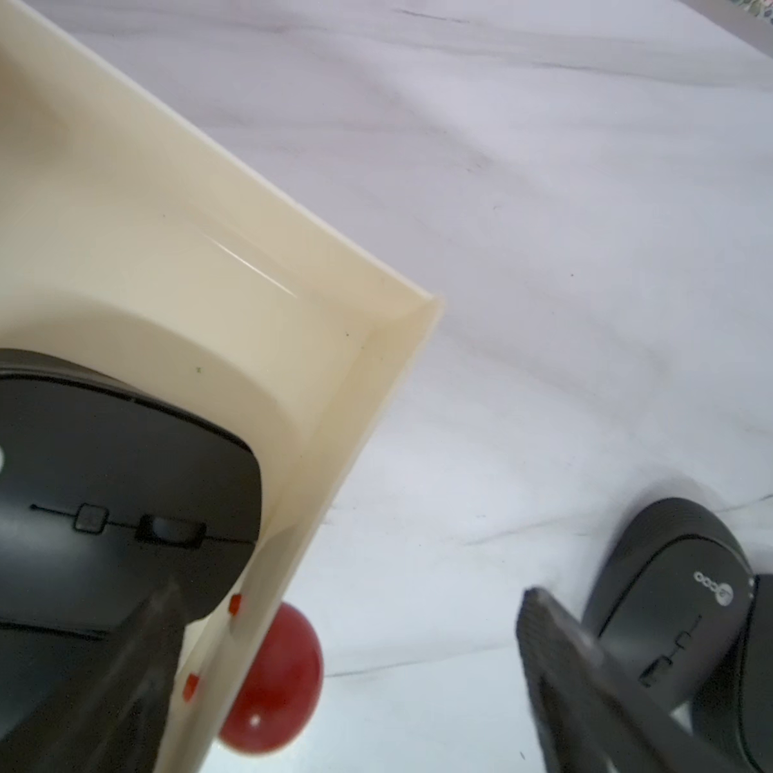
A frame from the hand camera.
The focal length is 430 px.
(1) If you convert top-origin pixel y to y-up coordinates using y' = height - y, which has the smaller y', the black mouse at (670, 594) or the mice at (765, 710)?
Options: the black mouse | the mice
Solution: the mice
(2) If a scanner read this picture from top to bottom, which of the black mouse at (670, 594) or the mice at (765, 710) would get scanned first?
Options: the mice | the black mouse
Solution: the black mouse
